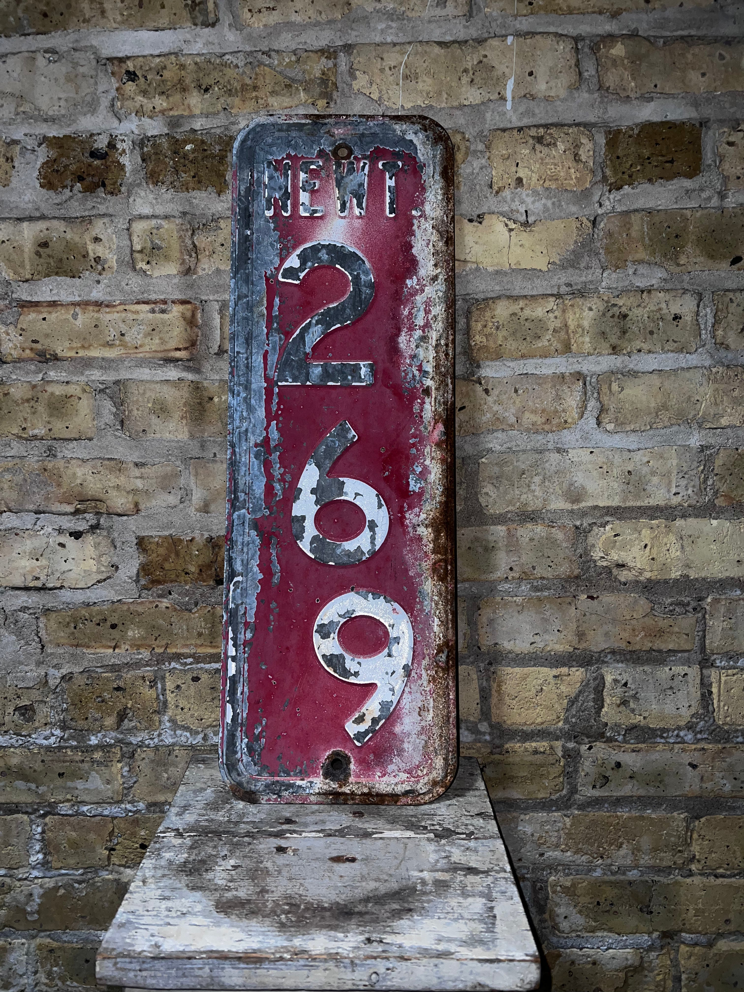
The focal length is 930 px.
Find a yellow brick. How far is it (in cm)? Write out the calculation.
Location: (583, 325)
Endpoints: (470, 331), (696, 319)
Apparent span = √((696 − 470)² + (331 − 319)²) = 226 px
True span ≈ 20.0 cm
Distance from the camera = focal length × true span ÷ apparent span = 930 × 20.0 ÷ 226 = 82.3 cm
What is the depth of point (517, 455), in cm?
82.9
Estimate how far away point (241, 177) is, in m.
0.77
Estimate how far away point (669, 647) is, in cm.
83.7
